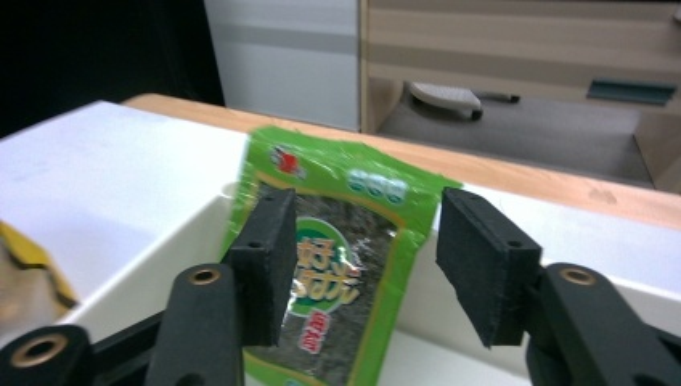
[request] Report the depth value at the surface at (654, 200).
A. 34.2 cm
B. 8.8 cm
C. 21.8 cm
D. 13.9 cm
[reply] A
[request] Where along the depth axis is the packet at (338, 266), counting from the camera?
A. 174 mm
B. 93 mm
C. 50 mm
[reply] A
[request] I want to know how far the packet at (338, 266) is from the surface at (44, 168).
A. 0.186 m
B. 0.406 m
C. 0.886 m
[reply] B
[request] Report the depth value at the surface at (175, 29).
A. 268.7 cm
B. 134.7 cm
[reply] B
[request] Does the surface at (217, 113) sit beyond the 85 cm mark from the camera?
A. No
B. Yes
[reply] A
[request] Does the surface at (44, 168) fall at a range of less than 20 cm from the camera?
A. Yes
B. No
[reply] B
